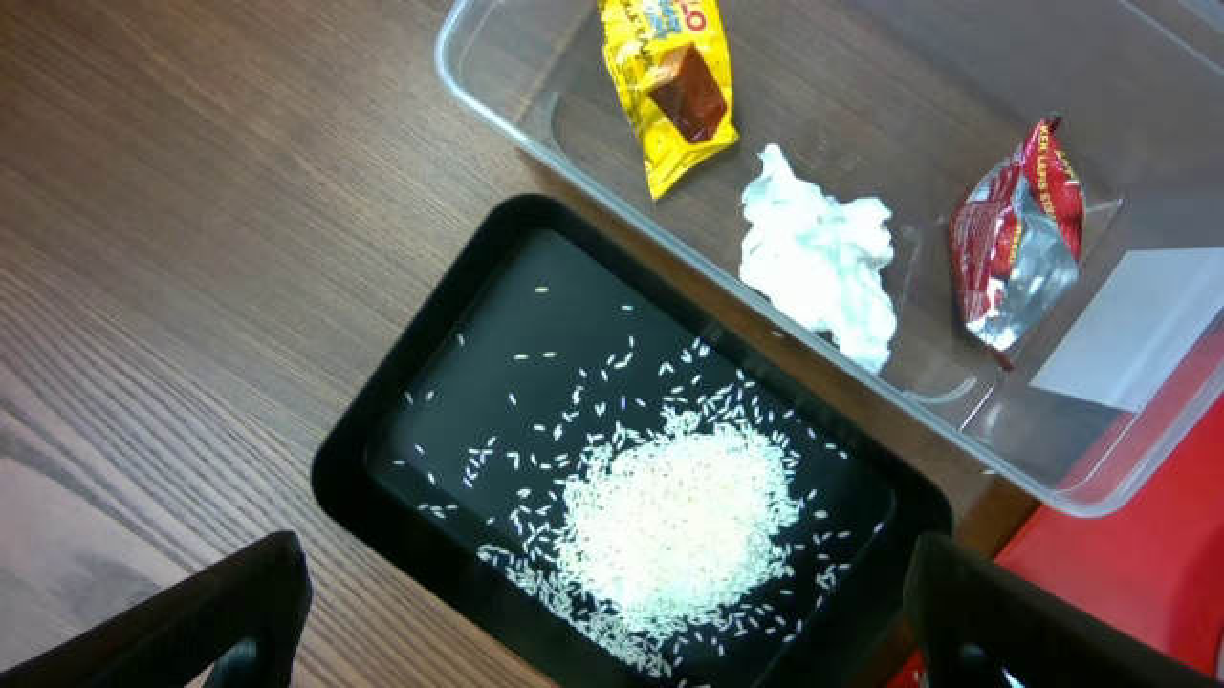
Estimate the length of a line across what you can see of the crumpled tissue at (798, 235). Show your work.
True size ≈ 8.7 cm
Edges: (741, 197), (888, 294)
Size in pixels = √((888 − 741)² + (294 − 197)²) = 176 px
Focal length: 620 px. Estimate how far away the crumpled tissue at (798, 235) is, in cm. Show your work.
Distance from the camera = focal length × true size / size in pixels = 620 × 8.7 / 176 = 30.6 cm
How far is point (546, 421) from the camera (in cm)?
33.3
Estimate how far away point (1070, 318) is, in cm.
31.8
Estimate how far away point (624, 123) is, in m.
0.328
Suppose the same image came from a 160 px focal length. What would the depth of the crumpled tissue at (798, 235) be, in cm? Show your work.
Distance from the camera = focal length × true size / size in pixels = 160 × 8.7 / 176 = 7.9 cm
